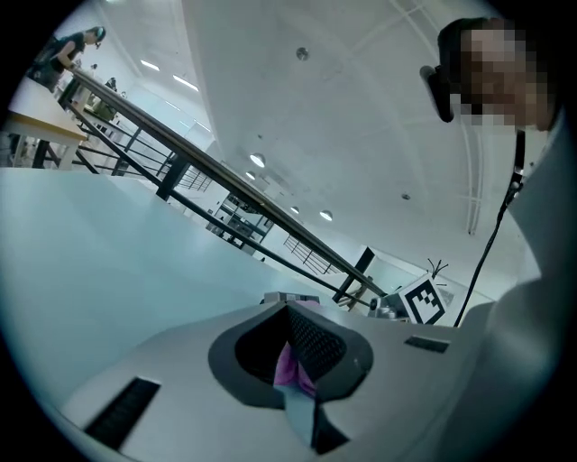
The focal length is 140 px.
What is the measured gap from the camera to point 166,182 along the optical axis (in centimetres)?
49.5

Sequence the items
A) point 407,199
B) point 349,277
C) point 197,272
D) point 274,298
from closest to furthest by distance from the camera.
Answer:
point 274,298
point 197,272
point 349,277
point 407,199

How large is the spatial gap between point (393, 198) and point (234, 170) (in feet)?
22.013

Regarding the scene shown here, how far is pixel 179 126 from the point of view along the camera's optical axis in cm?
306.0

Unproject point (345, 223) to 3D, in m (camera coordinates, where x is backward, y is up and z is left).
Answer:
(-4.949, 0.288, -2.203)

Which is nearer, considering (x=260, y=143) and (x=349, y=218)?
(x=260, y=143)

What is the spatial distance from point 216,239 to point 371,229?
4832mm

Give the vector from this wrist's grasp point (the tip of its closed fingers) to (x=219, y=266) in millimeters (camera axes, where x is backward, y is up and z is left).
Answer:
(-238, -45, 196)

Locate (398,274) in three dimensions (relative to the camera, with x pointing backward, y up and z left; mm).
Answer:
(-3939, -1554, -3901)

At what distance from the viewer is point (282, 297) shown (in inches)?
7.55

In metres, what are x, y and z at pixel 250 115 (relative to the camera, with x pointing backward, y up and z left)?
(-2.943, 3.110, 1.005)

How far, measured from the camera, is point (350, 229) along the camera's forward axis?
503.5cm

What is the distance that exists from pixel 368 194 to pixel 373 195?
15.1 cm

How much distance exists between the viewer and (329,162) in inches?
130.49

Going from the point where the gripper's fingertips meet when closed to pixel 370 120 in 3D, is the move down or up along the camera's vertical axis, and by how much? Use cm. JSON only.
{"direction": "up", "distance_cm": 207.6}

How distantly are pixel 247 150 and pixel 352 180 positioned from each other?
12.489 ft

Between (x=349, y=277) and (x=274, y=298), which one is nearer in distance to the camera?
(x=274, y=298)

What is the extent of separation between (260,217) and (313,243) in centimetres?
673.8

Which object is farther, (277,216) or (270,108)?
(270,108)

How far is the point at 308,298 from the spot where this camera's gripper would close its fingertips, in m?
0.177

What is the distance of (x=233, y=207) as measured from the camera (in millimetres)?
6777

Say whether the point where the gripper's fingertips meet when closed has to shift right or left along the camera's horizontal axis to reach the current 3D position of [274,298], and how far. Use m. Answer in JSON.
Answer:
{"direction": "left", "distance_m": 0.027}

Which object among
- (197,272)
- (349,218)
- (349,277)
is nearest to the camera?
(197,272)

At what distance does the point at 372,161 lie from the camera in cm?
251.4

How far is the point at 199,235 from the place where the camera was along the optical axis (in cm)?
42.3

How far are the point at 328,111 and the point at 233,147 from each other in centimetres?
383.7

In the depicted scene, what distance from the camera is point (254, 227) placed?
7219 mm
